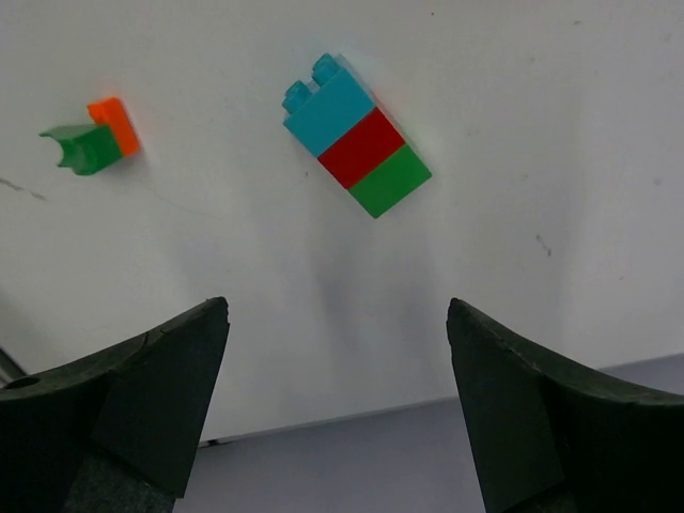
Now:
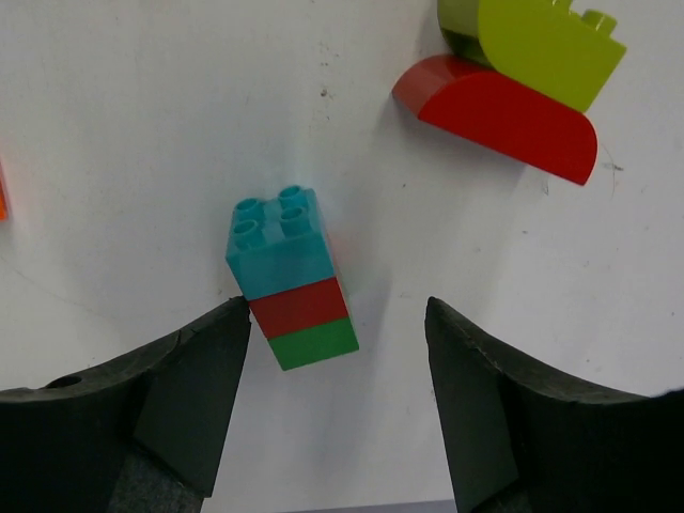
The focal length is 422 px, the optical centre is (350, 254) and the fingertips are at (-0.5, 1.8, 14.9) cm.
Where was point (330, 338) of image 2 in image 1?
[401, 172]
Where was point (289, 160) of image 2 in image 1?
[314, 38]
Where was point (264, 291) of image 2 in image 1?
[326, 142]
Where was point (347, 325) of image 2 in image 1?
[410, 153]
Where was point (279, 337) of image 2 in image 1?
[355, 185]
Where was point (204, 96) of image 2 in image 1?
out of view
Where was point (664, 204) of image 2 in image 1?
out of view
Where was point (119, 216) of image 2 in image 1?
[211, 124]
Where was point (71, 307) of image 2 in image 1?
[201, 218]
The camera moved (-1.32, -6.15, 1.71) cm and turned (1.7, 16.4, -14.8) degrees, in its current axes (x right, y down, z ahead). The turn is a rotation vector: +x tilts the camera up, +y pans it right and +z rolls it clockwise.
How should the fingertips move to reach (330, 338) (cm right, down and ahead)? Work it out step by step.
Same point in image 1: (401, 172)
Lens distortion: small
Without the rotation = (401, 172) rotated by (-1.7, -16.4, 14.8) degrees = (298, 185)
Shift in y = 185 - 338 = -153 px
Pixels from centre = 185 - 254 = -69 px
Depth = (focal length * move down - pixels from centre * move ahead) / shift = (422 * (-6.15) - (-69) * 1.71) / (-153) = (-2595.3 - (-117.99)) / (-153) = -2477.31 / (-153) = 16.2 cm
Right of the camera = (x - centre x) * depth / focal length = (330 - 350) * 16.2 / 422 = -0.8 cm
Down from the camera = (y - centre y) * depth / focal length = (338 - 254) * 16.2 / 422 = 3.2 cm
From the fingertips = (right, down, depth) - fingertips = (-0.8, 3.2, 16.2) - (-0.5, 1.8, 14.9) = (-0.3, 1.4, 1.3) cm
Between the fingers? no
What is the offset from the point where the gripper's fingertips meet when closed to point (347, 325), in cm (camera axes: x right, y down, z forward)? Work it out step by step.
Same point in image 1: (410, 153)
Lens distortion: small
Without the rotation = (410, 153) rotated by (-1.7, -16.4, 14.8) degrees = (312, 170)
Shift in y = 170 - 325 = -155 px
Pixels from centre = 170 - 254 = -84 px
Depth = (focal length * move down - pixels from centre * move ahead) / shift = (422 * (-6.15) - (-84) * 1.71) / (-155) = (-2595.3 - (-143.64)) / (-155) = -2451.66 / (-155) = 15.8 cm
Right of the camera = (x - centre x) * depth / focal length = (347 - 350) * 15.8 / 422 = -0.1 cm
Down from the camera = (y - centre y) * depth / focal length = (325 - 254) * 15.8 / 422 = 2.7 cm
From the fingertips = (right, down, depth) - fingertips = (-0.1, 2.7, 15.8) - (-0.5, 1.8, 14.9) = (0.4, 0.9, 0.9) cm
Between the fingers? maybe
